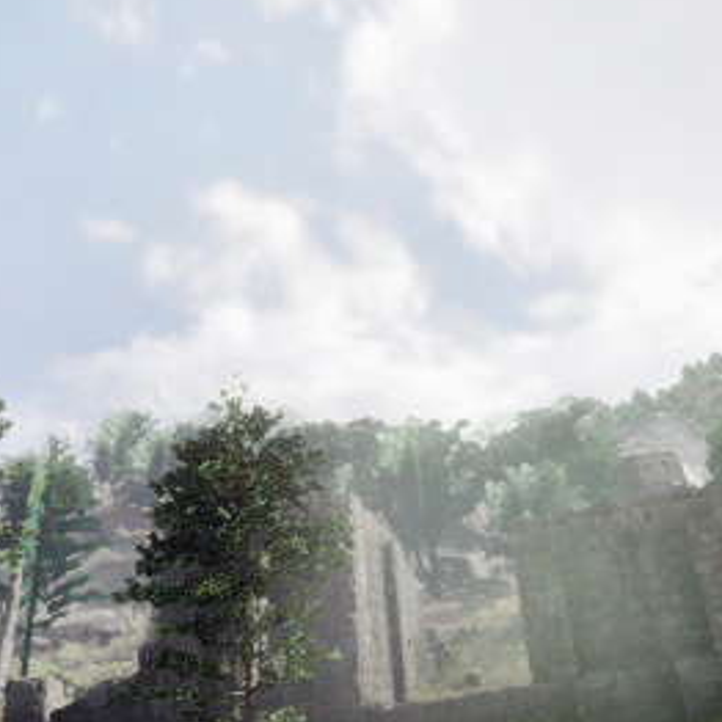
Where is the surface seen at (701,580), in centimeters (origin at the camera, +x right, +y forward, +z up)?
(953, 2457, -592)

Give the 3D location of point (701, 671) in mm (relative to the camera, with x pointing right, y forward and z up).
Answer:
(9238, 24141, -8107)

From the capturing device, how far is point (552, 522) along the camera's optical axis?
2668 cm

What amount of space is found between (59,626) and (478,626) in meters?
30.9

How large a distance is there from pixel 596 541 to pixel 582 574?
999mm

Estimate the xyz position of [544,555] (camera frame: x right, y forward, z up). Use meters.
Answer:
(5.52, 26.35, -5.49)

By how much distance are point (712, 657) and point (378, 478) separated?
1860 inches

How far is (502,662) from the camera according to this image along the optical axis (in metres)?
37.1

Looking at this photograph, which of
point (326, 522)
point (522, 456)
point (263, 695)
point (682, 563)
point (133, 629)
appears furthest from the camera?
point (522, 456)

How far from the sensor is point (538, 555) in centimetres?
2642

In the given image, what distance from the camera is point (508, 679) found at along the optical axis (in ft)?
113

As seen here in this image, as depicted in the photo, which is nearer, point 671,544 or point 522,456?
point 671,544

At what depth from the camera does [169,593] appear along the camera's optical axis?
18.0 meters

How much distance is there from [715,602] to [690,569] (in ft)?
3.65

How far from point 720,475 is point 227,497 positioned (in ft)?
126

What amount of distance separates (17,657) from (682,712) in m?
42.9

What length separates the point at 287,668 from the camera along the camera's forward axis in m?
17.5

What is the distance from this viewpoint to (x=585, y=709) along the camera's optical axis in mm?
24020

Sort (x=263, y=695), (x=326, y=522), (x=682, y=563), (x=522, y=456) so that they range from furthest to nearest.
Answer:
(x=522, y=456), (x=263, y=695), (x=682, y=563), (x=326, y=522)

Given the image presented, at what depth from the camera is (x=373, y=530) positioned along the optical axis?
31.9 metres

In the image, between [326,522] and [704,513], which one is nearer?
[326,522]

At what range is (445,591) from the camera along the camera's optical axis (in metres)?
72.7
